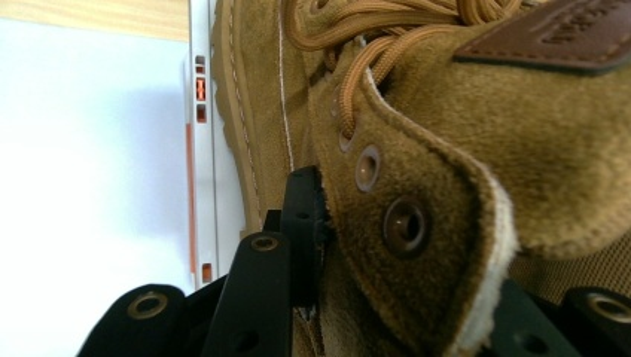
Of the spot at (200, 20) and the spot at (76, 203), the one farther from the camera is the spot at (76, 203).
The range from the camera to the spot at (26, 95) is 28.0 cm.
Between the spot at (237, 20) and the spot at (396, 301), the one that lies farther from the camera is the spot at (237, 20).
Seen from the camera, the spot at (472, 142) lies at a depth of 6.1 cm.
The distance between the lens and the spot at (399, 198) is 6.3 cm.
